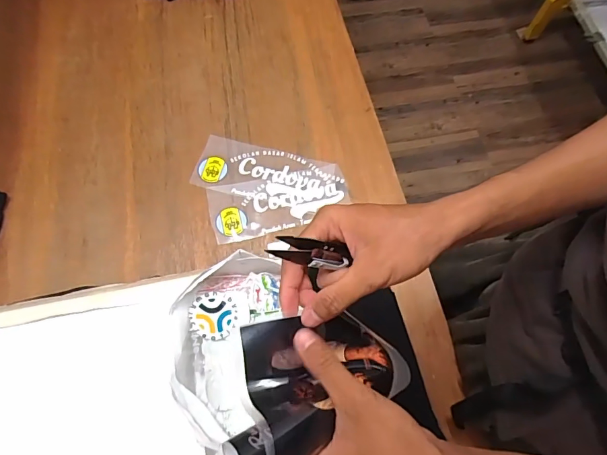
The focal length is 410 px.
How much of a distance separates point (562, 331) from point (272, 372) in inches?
11.37

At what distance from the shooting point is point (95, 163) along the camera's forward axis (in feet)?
2.413

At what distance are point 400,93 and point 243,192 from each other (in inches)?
51.91

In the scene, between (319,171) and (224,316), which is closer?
(224,316)

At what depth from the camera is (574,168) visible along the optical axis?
32.1cm

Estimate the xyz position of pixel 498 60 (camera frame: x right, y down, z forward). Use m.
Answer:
(0.941, -0.802, 1.951)

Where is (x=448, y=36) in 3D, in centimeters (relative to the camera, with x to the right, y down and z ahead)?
(71.5, -94.4, 199.9)

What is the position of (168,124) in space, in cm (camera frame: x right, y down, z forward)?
(-25.8, -19.7, 77.6)

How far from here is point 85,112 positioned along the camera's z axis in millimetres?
779

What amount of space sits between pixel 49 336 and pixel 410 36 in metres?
1.999

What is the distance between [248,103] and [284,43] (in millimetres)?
182

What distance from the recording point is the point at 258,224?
0.708 m

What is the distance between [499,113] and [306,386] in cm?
185.2

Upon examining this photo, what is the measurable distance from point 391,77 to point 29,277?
164.2cm

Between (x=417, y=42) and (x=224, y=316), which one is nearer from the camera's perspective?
(x=224, y=316)

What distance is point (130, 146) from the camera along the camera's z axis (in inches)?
29.88

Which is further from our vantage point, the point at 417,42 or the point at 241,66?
the point at 417,42

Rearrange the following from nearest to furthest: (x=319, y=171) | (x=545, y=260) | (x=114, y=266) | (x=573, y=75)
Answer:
(x=545, y=260) → (x=114, y=266) → (x=319, y=171) → (x=573, y=75)

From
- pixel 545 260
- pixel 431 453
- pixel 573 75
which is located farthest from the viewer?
pixel 573 75

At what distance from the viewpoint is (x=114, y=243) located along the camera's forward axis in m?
0.685

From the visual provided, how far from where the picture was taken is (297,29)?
88.3 centimetres

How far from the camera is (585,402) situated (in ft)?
1.167

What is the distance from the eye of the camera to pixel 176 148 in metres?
0.758
